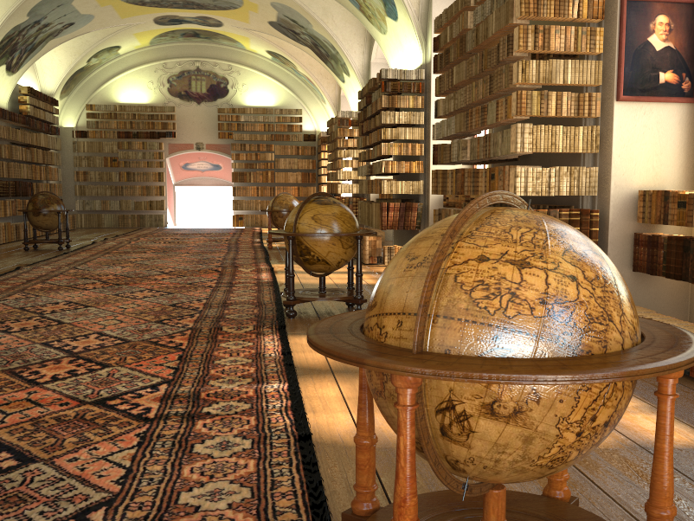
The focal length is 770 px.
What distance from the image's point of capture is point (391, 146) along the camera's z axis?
15.1m

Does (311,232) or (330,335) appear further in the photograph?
(311,232)

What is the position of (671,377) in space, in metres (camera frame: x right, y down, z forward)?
(0.94, 0.34, 2.17)

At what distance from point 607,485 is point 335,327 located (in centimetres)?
196

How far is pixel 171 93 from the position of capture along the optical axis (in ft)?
104

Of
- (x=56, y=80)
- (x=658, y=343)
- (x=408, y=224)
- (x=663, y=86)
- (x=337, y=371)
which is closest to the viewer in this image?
(x=658, y=343)

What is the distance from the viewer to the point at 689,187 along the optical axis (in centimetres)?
757

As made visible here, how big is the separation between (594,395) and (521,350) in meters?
0.27

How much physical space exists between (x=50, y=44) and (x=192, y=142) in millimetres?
7716

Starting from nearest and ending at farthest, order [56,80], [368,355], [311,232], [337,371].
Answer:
[368,355], [337,371], [311,232], [56,80]

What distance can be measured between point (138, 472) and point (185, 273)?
9841mm

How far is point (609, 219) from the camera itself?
7.50 metres

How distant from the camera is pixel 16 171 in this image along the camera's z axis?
23974mm

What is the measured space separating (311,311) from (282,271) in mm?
4893

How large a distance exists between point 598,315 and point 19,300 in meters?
9.30

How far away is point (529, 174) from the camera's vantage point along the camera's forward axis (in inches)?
290

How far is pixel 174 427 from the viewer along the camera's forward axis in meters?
4.64

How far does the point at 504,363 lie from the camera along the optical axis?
201cm

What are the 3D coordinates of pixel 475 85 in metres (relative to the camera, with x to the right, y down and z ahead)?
(1.46, -1.98, 8.71)

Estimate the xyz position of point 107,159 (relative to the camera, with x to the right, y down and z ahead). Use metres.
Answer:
(-9.44, -3.97, 30.91)

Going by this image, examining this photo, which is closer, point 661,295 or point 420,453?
point 420,453

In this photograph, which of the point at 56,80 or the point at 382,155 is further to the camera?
the point at 56,80

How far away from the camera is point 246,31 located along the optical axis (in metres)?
28.3
